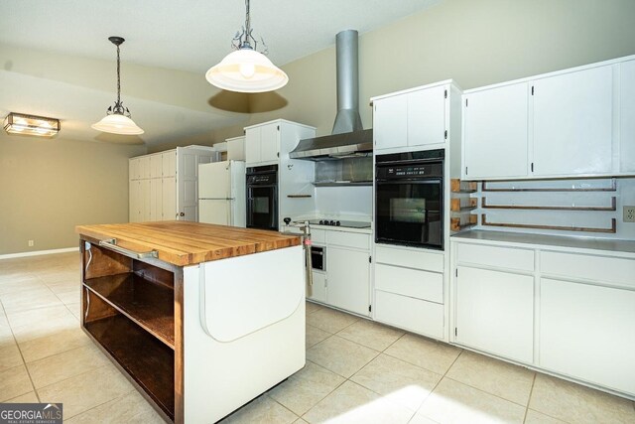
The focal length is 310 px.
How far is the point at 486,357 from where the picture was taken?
8.38 ft

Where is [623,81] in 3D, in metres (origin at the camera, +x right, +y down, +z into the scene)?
(2.11, -0.90, 2.17)

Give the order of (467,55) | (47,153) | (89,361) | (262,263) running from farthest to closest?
1. (47,153)
2. (467,55)
3. (89,361)
4. (262,263)

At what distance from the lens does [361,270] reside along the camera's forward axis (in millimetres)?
3281

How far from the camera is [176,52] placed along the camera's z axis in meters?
4.20

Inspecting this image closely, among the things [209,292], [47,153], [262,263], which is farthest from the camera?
[47,153]

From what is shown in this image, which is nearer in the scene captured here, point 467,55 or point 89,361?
point 89,361

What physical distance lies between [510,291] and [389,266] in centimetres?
101

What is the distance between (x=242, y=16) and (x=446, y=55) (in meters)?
2.23

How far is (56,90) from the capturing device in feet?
13.6

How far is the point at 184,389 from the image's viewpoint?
5.12 ft

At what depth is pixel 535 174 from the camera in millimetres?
2539

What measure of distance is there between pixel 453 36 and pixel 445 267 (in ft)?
7.80

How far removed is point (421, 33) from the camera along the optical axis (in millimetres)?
3480

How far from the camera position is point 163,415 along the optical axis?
172 centimetres

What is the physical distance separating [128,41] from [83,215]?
212 inches

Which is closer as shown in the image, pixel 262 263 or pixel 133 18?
pixel 262 263

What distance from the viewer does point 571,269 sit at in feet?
7.03

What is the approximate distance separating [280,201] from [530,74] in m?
2.89

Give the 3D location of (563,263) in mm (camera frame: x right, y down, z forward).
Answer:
(1697, 356, 2174)

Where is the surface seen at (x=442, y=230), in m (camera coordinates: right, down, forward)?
(1.06, 0.16, 2.68)

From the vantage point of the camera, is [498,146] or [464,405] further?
[498,146]

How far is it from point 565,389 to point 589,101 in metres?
2.04
